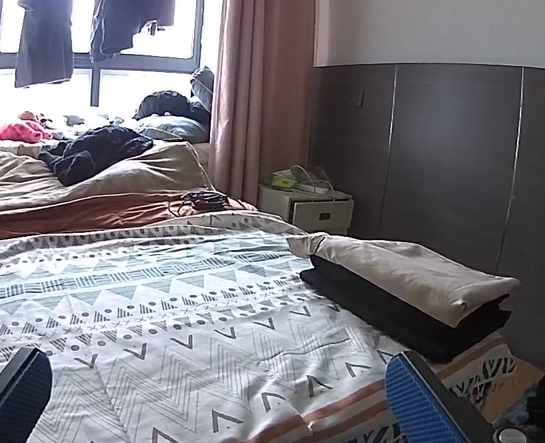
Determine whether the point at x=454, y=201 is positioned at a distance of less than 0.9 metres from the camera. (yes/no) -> no
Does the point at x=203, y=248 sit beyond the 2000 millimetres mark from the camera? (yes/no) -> no
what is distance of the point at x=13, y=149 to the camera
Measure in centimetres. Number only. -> 159.4
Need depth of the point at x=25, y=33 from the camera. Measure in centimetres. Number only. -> 171.0
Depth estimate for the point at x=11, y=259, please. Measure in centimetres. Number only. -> 81.6
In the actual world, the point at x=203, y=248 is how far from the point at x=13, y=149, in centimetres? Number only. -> 119.1
